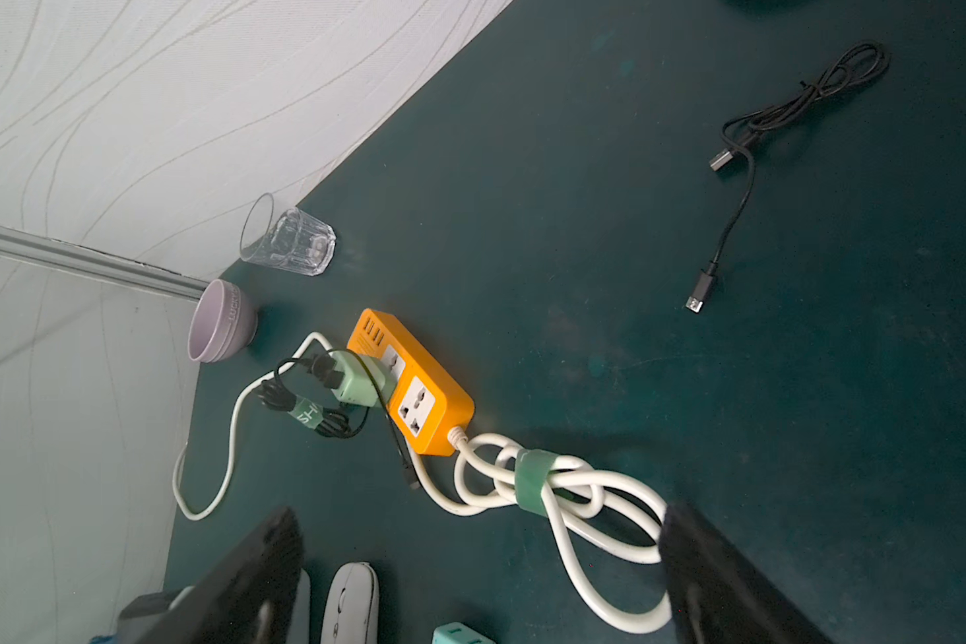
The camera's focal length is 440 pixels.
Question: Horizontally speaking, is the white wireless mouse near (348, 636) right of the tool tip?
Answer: no

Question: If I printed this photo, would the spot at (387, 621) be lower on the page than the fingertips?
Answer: yes

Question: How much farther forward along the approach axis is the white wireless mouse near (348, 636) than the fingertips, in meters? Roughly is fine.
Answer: 0.13 meters

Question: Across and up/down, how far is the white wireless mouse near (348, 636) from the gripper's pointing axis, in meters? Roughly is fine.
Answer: left: 0.10 meters; down: 0.31 meters

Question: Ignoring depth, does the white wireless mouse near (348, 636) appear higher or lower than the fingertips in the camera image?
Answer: lower

